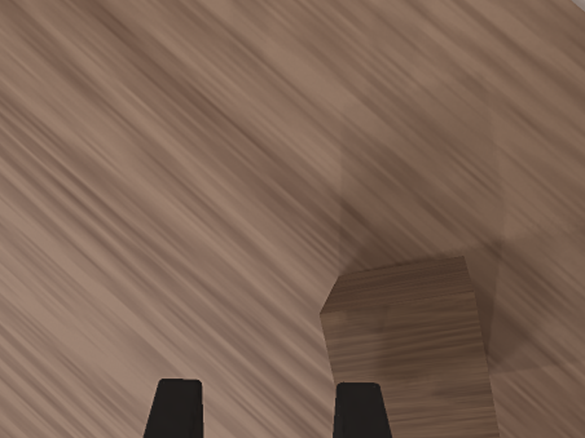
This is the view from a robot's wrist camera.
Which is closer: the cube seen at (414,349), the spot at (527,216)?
cube seen at (414,349)
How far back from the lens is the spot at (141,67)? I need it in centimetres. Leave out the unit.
19.6
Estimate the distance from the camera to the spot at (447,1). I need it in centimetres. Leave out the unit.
17.5
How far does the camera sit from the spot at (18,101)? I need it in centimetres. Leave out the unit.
20.6
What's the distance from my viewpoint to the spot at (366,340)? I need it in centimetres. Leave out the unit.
15.6
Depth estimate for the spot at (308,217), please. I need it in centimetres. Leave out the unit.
19.3
